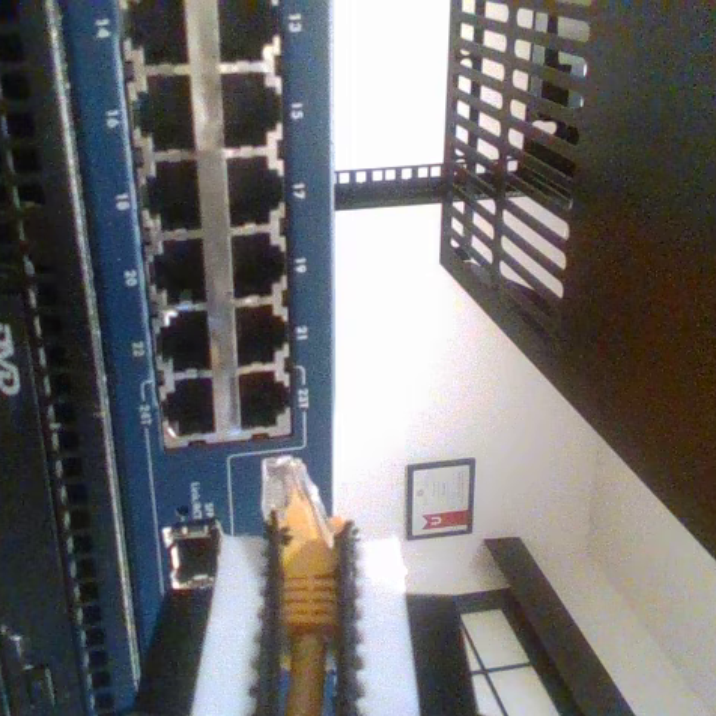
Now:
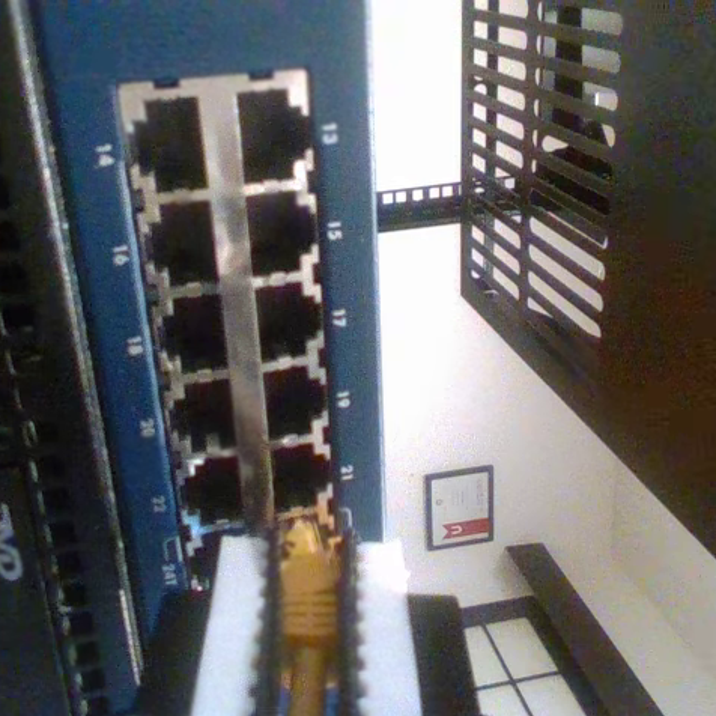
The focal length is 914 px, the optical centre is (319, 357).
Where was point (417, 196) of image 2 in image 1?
[406, 174]
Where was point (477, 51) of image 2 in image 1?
[464, 26]
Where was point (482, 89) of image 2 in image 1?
[467, 63]
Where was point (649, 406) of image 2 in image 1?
[602, 356]
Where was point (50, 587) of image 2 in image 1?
[42, 404]
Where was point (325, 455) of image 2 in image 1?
[284, 316]
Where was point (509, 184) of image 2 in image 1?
[489, 154]
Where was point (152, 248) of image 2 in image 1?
[139, 116]
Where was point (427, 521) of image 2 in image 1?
[408, 510]
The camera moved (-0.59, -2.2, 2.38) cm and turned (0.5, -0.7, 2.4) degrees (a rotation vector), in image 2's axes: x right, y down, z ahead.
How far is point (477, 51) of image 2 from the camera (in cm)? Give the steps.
Match in image 1: (464, 26)
Lens distortion: small
With the camera's turn undone = (464, 26) rotated by (-0.5, 0.7, -2.4) degrees = (461, 28)
Disparity in y = 28 − 51 = -23 px
Pixels from centre = 28 − 357 = -329 px
Depth = (focal length × move down − pixels from centre × move ahead) ÷ disparity = (914 × (-2.2) − (-329) × 2.38) ÷ (-23) = (-2010.8 − (-783.02)) ÷ (-23) = -1227.78 ÷ (-23) = 53.4 cm
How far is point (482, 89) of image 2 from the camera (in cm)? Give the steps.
Match in image 1: (467, 63)
Lens distortion: small
With the camera's turn undone = (467, 63) rotated by (-0.5, 0.7, -2.4) degrees = (466, 65)
Disparity in y = 65 − 89 = -24 px
Pixels from centre = 65 − 357 = -292 px
Depth = (focal length × move down − pixels from centre × move ahead) ÷ disparity = (914 × (-2.2) − (-292) × 2.38) ÷ (-24) = (-2010.8 − (-694.96)) ÷ (-24) = -1315.84 ÷ (-24) = 54.8 cm
